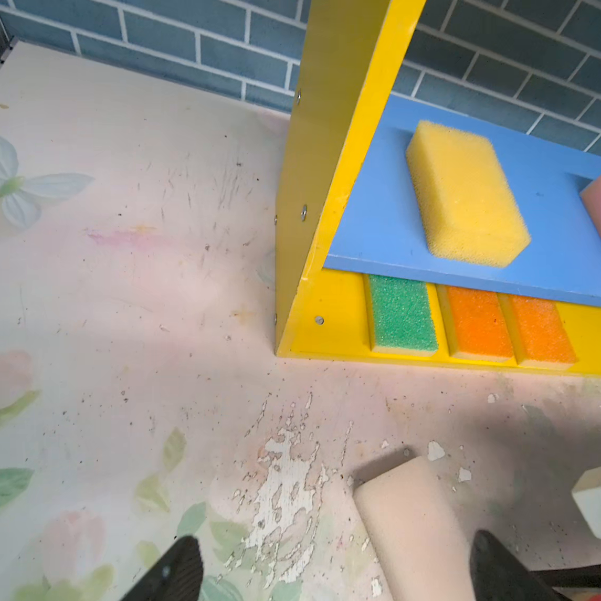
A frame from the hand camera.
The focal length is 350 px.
remaining end effector advance to the cream sponge @ (414, 524) - 5.9 in.
the cream sponge @ (414, 524) side relative to gripper (left/right) - Right.
